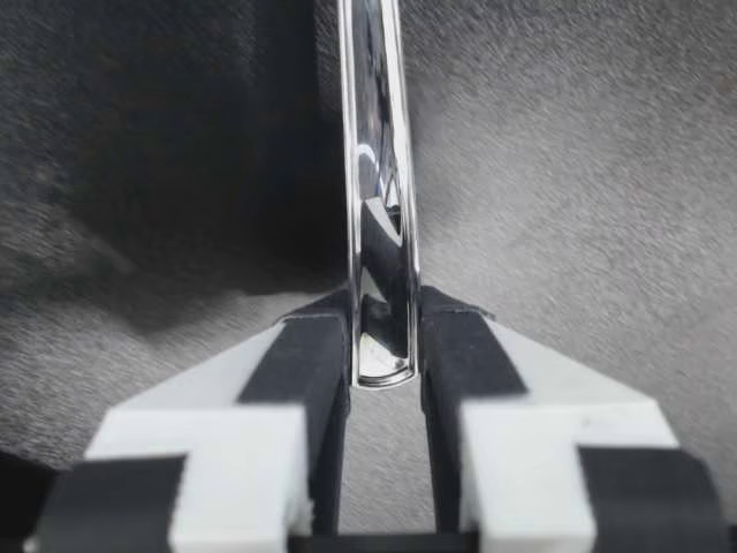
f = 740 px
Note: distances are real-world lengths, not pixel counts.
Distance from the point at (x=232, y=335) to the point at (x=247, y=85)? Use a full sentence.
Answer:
The straight-line distance between the point at (x=247, y=85) and the point at (x=232, y=335) is 5 cm.
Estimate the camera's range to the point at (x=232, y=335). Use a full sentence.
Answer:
From the lens, the point at (x=232, y=335) is about 15 cm away.
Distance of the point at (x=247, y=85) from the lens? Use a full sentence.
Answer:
The point at (x=247, y=85) lies at roughly 13 cm from the camera.
